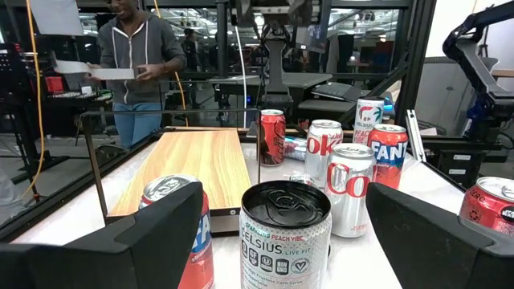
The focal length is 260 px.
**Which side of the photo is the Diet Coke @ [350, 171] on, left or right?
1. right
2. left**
1

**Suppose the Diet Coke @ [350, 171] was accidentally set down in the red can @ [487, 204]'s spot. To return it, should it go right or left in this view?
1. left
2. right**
1

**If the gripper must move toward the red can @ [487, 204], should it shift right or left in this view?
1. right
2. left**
1

